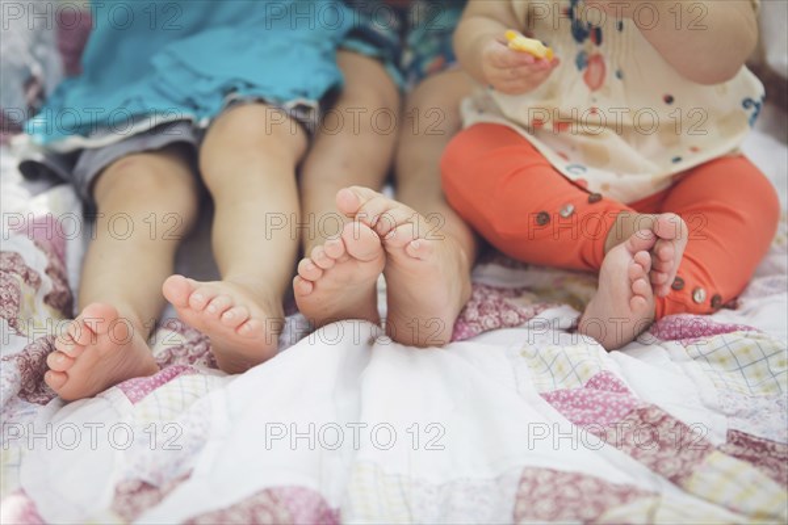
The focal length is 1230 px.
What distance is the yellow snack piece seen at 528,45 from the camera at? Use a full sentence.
Along the camera's viewing axis, the yellow snack piece seen at 528,45 is 1020 mm out.

